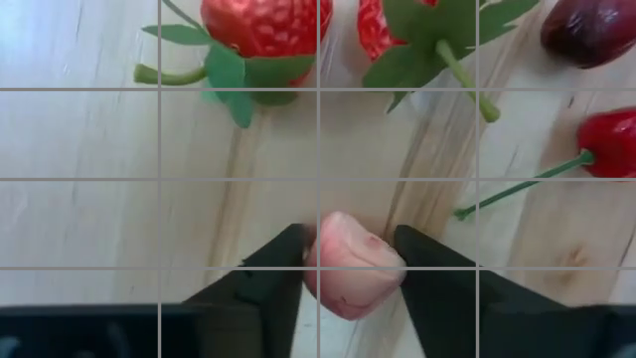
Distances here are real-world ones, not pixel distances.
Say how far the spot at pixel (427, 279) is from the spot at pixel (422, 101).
Around 54 millimeters.
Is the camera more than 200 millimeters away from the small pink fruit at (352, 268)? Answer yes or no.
No.
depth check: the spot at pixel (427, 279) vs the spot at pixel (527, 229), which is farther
The spot at pixel (527, 229).
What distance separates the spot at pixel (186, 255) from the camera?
Around 110 millimeters.
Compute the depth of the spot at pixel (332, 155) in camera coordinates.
Around 104 millimeters.
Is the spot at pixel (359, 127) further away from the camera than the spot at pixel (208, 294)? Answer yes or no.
Yes.
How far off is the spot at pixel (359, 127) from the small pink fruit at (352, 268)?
Around 44 millimeters.
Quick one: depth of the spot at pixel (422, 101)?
Around 101 millimeters.
